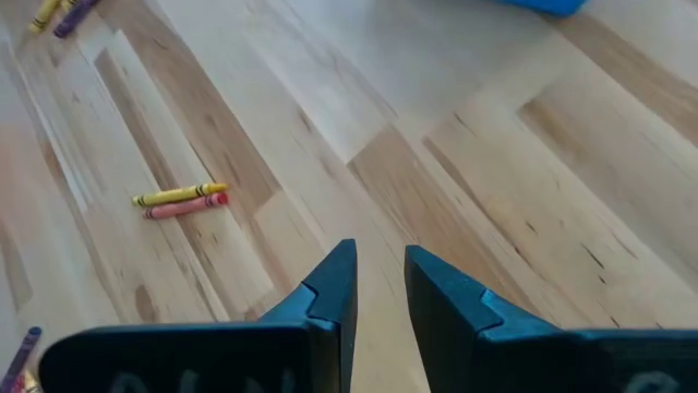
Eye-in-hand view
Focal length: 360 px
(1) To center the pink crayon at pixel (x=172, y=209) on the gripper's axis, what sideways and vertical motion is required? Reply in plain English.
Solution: It's 0.150 metres left and 0.048 metres down.
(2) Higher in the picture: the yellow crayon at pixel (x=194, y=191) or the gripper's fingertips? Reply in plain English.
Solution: In the picture, the yellow crayon at pixel (x=194, y=191) appears higher than the gripper's fingertips.
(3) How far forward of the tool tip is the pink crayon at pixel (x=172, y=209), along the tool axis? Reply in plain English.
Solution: About 0.152 metres along the axis.
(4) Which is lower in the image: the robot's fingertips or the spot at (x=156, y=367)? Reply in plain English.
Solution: In the image, the spot at (x=156, y=367) appears lower than the robot's fingertips.
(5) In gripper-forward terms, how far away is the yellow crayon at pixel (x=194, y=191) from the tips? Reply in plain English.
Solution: It's 0.148 metres.
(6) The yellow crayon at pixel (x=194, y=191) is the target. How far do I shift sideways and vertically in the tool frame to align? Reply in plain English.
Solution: Shift 0.129 metres left and 0.032 metres down.
